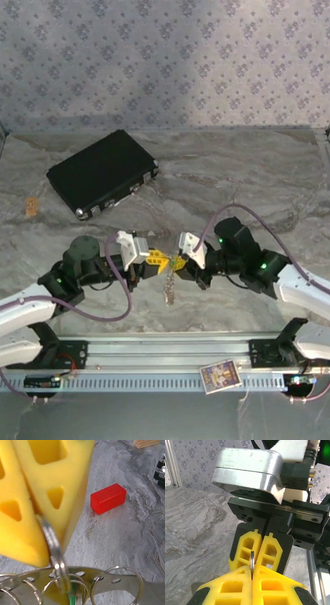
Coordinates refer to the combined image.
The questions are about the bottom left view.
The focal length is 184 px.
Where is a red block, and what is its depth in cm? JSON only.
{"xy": [108, 497], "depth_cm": 32.1}
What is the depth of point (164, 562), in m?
0.27
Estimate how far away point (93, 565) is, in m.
0.28
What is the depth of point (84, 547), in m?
0.30
